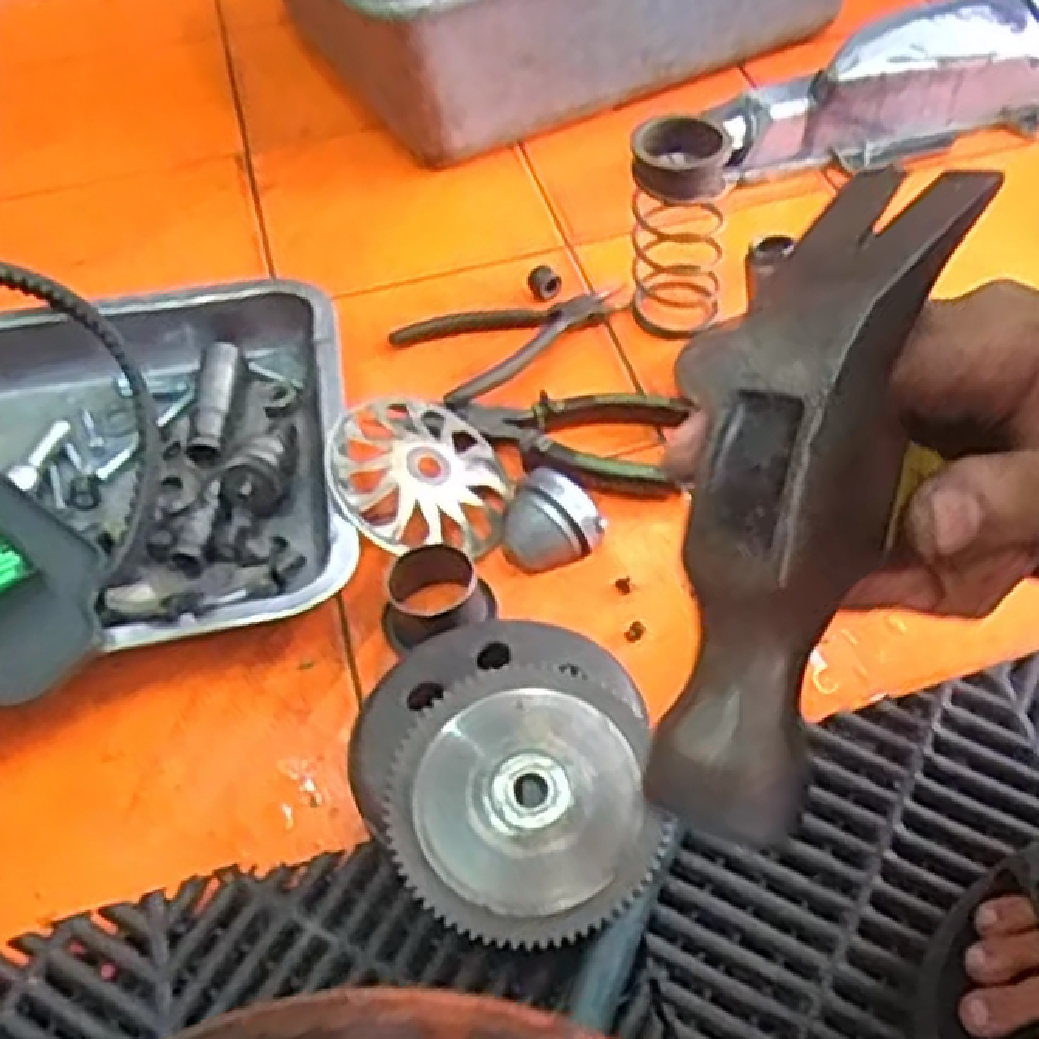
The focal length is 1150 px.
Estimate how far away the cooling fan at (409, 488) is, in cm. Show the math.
Opposite edges: (329, 478), (509, 479)
Physical size ~ 9.9 cm
Apparent size = sqrt((509 - 329)**2 + (479 - 478)**2) = 180 px
Depth = focal length * physical size / apparent size = 1150 * 9.9 / 180 = 63.2 cm
